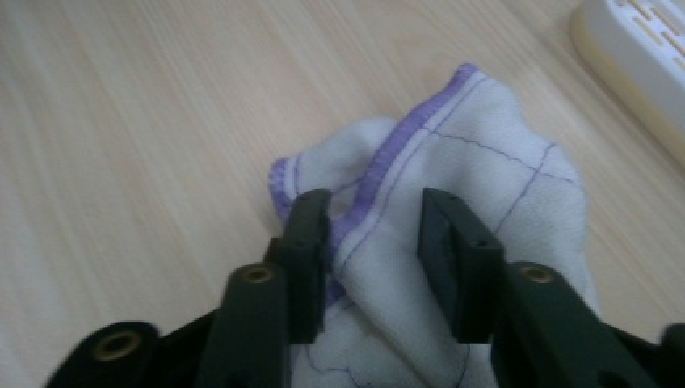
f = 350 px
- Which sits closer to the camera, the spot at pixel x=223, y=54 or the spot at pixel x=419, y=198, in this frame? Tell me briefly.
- The closer one is the spot at pixel x=419, y=198.
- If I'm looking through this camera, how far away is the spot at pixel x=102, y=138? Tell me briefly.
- It's roughly 5.6in from the lens.
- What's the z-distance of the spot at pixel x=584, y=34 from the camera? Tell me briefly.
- I'd estimate 7.6in.
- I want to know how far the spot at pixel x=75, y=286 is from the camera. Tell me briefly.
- It's 4.8in away.
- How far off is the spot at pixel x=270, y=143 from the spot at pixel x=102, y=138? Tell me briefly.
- My estimate is 2.7in.
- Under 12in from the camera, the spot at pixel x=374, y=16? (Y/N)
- Y.
